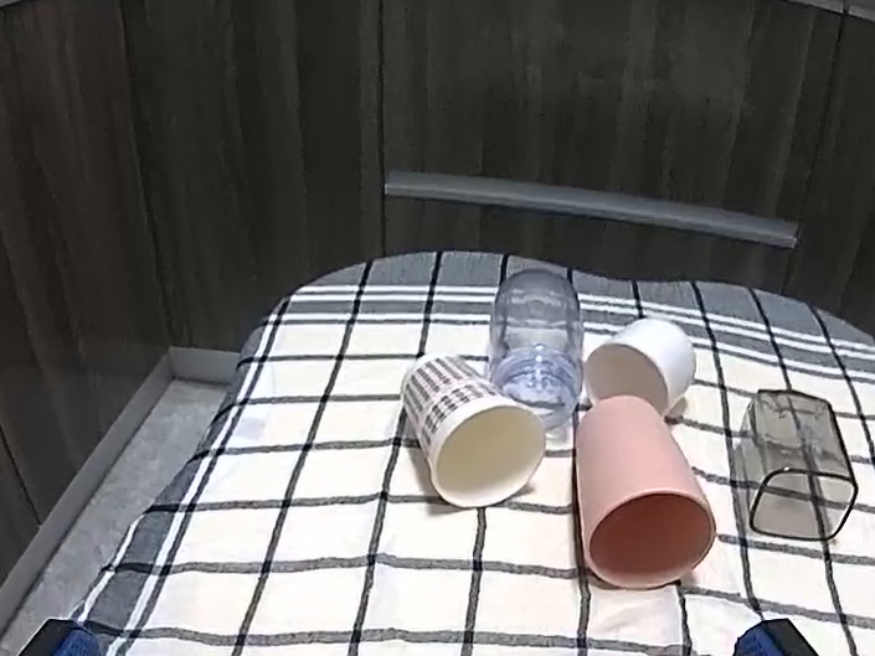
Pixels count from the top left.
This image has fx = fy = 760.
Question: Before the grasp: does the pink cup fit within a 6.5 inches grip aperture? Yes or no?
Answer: yes

